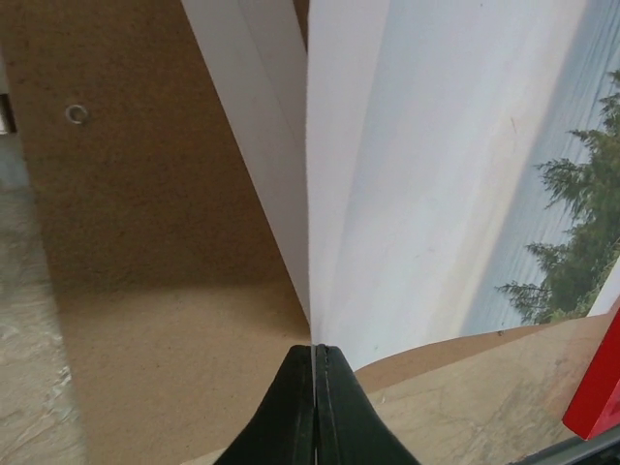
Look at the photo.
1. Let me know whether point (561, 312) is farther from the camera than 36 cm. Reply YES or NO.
NO
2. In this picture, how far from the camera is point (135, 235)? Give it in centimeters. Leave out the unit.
9.6
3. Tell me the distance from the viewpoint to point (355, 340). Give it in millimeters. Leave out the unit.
145
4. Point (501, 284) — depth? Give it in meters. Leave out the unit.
0.180
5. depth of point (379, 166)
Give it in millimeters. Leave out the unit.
119
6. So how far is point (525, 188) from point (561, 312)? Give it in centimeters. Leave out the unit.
10.7
